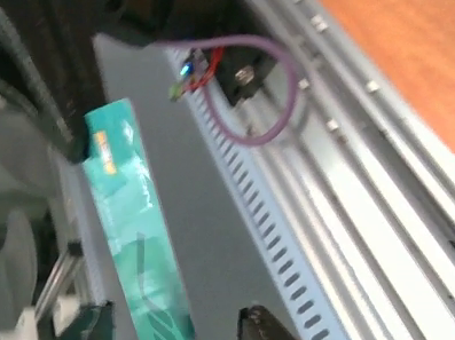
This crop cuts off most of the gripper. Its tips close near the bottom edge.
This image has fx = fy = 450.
What lateral and vertical jog brings the TCP onto the line toward the teal plastic card in meters? Answer: left 0.015 m / up 0.022 m
